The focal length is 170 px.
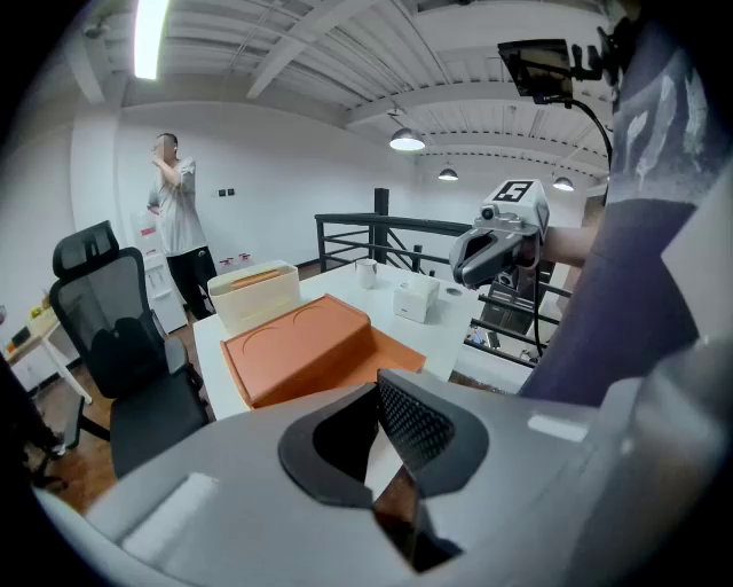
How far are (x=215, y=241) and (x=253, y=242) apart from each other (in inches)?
20.78

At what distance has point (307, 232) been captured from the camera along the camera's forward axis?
8.894ft

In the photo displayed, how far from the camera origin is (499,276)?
24.2 centimetres

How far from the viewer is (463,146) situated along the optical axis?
294.6cm

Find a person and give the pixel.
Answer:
[179,218]

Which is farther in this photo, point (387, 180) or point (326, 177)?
point (387, 180)

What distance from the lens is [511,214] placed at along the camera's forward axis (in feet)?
0.630

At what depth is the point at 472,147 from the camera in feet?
9.505

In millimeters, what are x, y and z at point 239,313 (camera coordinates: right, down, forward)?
(-297, 50, 340)

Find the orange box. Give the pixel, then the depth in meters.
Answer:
(304, 350), 0.277 meters

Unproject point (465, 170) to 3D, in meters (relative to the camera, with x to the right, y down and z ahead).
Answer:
(2.291, -2.918, 3.327)

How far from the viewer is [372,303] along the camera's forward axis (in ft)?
1.835

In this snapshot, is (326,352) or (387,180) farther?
(387,180)

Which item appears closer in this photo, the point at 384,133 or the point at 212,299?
the point at 212,299

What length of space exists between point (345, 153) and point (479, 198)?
309.2cm

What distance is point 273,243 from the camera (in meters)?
2.381

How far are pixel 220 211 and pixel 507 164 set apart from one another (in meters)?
5.579

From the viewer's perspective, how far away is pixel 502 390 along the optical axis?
1.093 m

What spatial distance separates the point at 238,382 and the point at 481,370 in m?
1.672
